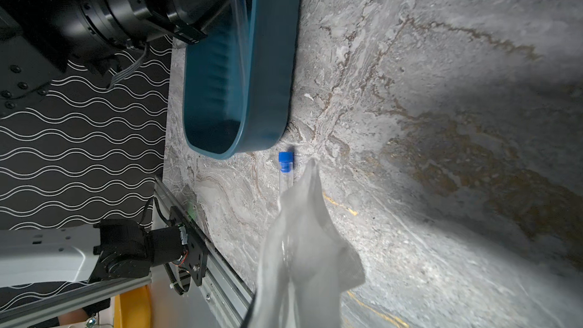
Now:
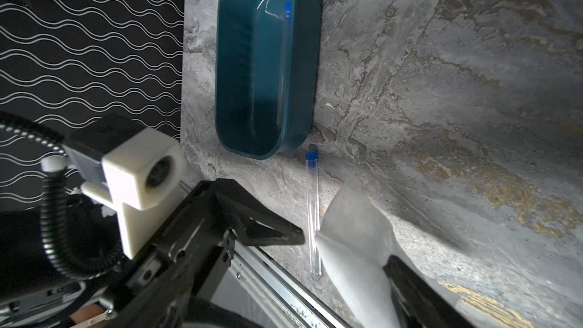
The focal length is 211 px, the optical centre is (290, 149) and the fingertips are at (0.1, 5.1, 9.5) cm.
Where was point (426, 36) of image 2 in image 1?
out of view
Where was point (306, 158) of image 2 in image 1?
[279, 160]
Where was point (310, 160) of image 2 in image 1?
[284, 163]
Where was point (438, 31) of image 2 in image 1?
out of view
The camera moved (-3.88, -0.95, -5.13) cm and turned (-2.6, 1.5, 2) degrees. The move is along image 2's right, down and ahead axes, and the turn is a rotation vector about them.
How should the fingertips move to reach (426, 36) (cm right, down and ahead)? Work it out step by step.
Same point in image 1: out of view, so can't triangulate
Estimated depth ≈ 19.1 cm
Right of the camera ≈ 12.4 cm
Down from the camera ≈ -9.6 cm
From the fingertips = (right, down, depth) − fingertips = (12.4, -9.6, 19.1) − (0.1, 5.1, 9.5) = (12.3, -14.7, 9.6) cm
Is that point where the fingertips would close? no
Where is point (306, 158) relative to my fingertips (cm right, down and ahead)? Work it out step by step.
Same point in image 1: (279, 160)
Lens distortion: small
Corrected for the turn = (279, 160) rotated by (2.6, -1.5, -2) degrees = (274, 151)
Parallax in x = 274 − 306 = -32 px
Pixels from centre = 274 − 290 = -16 px
Depth = (focal length × move right − pixels from centre × move ahead) / parallax = (211 × (-3.88) − (-16) × (-5.13)) / (-32) = (-818.68 − 82.08) / (-32) = -900.76 / (-32) = 28.1 cm
Right of the camera ≈ 2.2 cm
Down from the camera ≈ 1.0 cm
From the fingertips = (right, down, depth) − fingertips = (2.2, 1.0, 28.1) − (0.1, 5.1, 9.5) = (2.1, -4.1, 18.6) cm
Is that point where the fingertips would close? no
